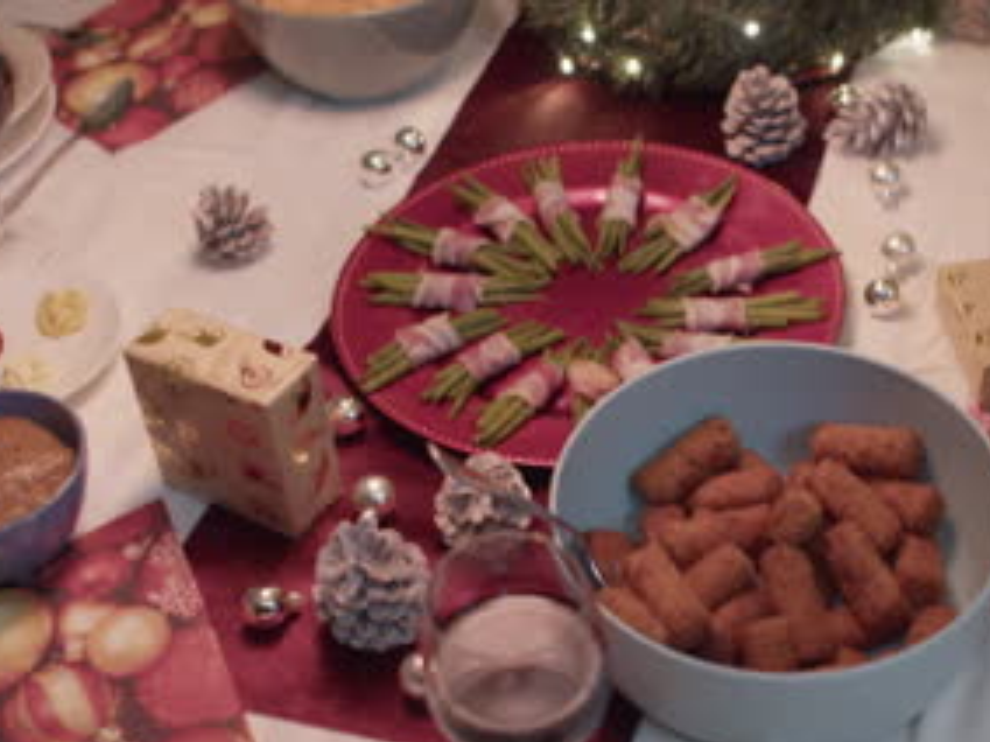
the red serving platter at (575, 285) range from camera: 1.41 meters.
measured distance the surface at (624, 295) to the red serving platter at (575, 285): 0.03 meters.
the silver bowl at (781, 432) camera depth: 1.28 meters.
